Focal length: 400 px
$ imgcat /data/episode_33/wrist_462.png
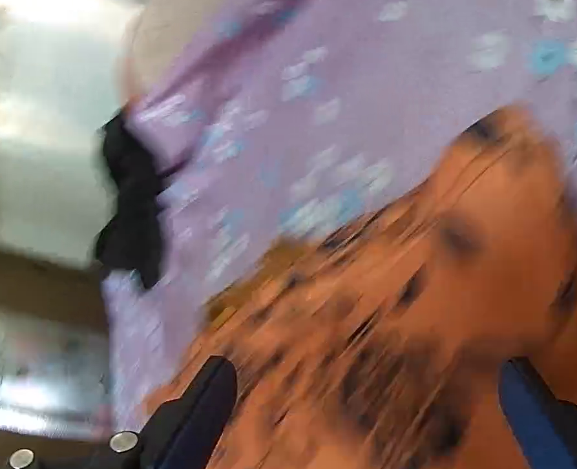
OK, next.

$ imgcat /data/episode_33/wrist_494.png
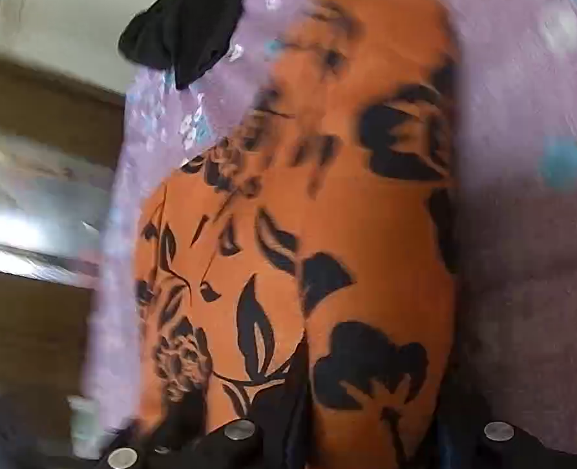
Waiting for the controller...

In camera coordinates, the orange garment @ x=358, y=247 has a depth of 10.0 cm.
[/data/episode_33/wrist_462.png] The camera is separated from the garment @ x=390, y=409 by 15.7 cm.
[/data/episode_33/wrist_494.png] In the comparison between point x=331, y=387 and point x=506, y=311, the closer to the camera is point x=331, y=387.
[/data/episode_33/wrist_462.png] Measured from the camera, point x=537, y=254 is 11.7 cm away.
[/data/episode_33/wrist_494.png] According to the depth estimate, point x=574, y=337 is 9.1 cm from the camera.
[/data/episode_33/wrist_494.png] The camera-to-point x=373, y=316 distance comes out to 9.2 cm.
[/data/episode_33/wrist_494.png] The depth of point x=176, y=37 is 44.2 cm.
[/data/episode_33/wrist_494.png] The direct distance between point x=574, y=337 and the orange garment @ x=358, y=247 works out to 7.0 cm.
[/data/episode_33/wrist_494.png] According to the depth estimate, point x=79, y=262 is 106.4 cm from the camera.
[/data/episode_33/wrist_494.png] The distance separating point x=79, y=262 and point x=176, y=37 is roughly 84.6 cm.
